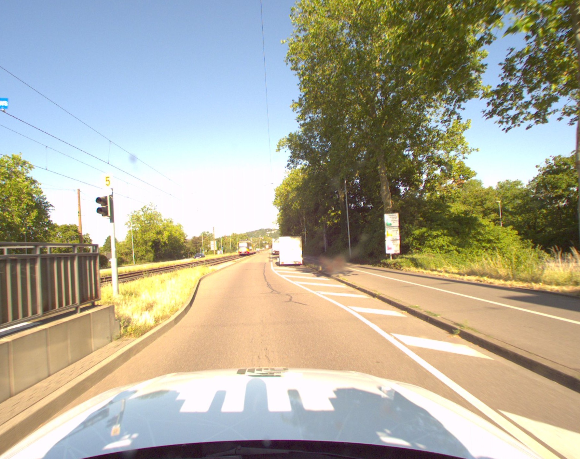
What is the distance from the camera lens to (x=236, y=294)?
10604 millimetres

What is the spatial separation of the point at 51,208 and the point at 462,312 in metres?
41.5

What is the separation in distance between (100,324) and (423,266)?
14.8 metres

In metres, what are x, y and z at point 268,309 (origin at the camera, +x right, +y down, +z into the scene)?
(-0.56, 1.98, 7.78)

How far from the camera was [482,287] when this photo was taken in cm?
956

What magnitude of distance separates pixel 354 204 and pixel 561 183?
23863mm

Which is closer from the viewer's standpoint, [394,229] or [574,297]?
[574,297]

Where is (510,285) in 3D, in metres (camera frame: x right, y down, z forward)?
(6.12, 1.57, 9.46)

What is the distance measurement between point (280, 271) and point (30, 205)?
99.8 feet

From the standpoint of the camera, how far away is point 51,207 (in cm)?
3388

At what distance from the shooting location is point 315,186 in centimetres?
3465

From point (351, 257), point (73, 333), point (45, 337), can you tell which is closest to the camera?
point (45, 337)

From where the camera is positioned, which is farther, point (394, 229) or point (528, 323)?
point (394, 229)

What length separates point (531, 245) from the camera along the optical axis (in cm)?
1972

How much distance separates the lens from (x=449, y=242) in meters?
17.7

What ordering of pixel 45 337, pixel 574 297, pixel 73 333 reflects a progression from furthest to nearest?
pixel 574 297
pixel 73 333
pixel 45 337

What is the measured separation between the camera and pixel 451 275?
1258 cm

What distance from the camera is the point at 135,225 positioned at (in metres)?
68.7

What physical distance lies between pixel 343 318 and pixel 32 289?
552cm

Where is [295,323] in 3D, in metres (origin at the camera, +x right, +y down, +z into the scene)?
(0.09, 1.89, 6.35)

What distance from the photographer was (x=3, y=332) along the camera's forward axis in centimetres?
291

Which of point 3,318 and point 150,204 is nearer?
point 3,318

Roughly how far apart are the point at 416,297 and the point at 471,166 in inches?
807
